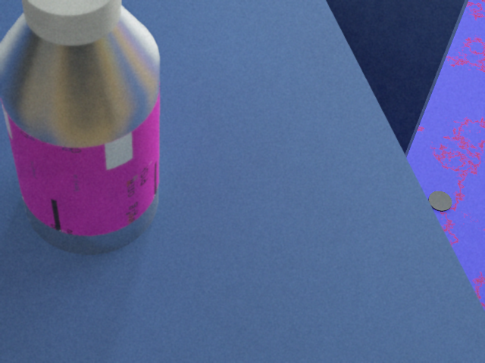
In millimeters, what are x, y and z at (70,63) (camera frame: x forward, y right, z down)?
(283, -53, -36)

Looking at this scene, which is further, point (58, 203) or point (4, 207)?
point (4, 207)

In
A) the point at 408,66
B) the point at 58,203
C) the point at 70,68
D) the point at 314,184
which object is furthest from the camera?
the point at 408,66

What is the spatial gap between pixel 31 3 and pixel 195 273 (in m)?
0.134

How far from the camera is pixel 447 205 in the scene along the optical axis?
0.919 meters

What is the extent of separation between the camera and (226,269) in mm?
363

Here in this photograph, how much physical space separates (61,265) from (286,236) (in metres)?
0.090

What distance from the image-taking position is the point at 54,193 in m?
0.328

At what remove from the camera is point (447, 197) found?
924 millimetres

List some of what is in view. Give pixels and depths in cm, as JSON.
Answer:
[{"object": "bottle", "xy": [82, 122], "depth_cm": 29.2}]

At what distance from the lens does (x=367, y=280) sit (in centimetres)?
36.6

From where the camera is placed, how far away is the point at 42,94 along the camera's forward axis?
11.38 inches

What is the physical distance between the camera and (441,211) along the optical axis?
916 mm

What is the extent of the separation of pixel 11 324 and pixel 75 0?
134 mm

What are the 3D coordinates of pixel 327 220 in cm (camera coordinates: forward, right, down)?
(38.0, 3.5, 1.6)

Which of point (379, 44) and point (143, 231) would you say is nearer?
point (143, 231)

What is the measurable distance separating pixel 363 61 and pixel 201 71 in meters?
0.326

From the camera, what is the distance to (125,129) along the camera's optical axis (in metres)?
0.304
